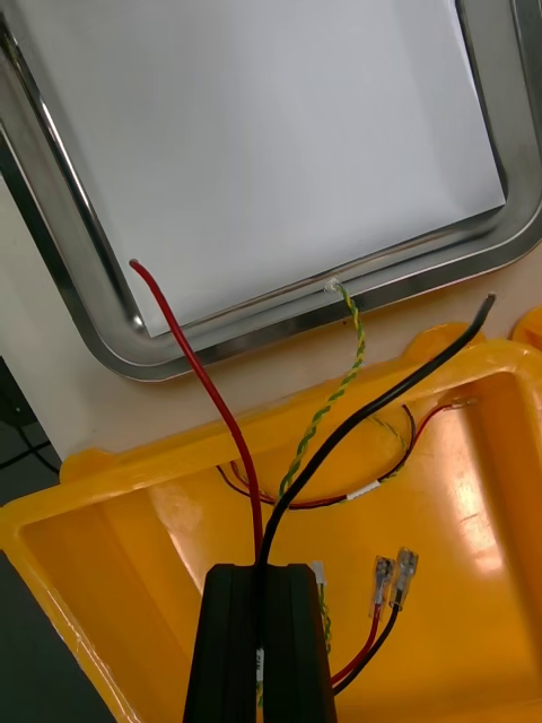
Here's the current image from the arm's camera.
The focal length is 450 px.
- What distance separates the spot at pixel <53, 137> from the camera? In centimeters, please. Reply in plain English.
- Around 24cm.
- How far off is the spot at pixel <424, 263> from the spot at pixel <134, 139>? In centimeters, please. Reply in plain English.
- 17cm or so.
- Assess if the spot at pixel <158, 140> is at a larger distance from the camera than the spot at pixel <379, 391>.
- yes
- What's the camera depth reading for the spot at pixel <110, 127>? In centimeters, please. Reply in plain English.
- About 24cm.
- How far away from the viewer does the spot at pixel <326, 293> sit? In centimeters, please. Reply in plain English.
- It's 24cm away.
